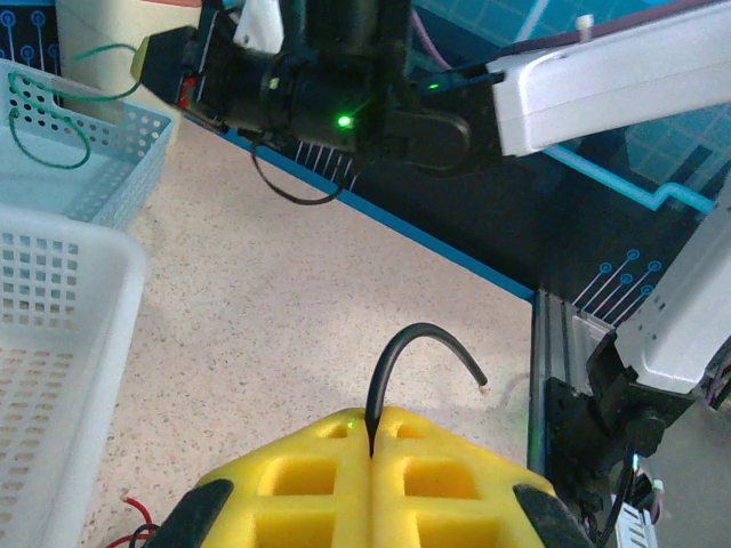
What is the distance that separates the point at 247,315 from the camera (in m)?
0.469

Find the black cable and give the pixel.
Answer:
(425, 333)

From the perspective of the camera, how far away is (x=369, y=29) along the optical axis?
264mm

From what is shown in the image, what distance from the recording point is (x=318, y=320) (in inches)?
19.84

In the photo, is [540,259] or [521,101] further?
[540,259]

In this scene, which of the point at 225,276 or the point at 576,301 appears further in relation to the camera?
the point at 576,301

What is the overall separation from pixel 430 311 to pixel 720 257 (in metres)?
0.324

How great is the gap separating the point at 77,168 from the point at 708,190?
32.46 inches

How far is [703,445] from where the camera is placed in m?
0.591

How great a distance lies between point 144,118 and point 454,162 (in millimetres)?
448

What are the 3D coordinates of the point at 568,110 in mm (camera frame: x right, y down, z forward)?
(124, -100, 269)

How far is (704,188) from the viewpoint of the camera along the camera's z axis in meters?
0.601

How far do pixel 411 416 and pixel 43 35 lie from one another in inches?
27.38

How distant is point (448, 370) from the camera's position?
20.49 inches

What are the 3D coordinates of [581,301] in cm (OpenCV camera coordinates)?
(36.0, 4.8, 73.5)

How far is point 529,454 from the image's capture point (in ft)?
1.554

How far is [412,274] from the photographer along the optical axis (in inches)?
25.39
